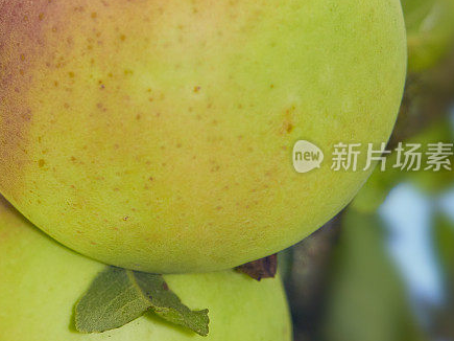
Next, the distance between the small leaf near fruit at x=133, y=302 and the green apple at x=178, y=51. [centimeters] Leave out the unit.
5.2

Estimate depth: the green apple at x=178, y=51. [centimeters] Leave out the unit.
20.5

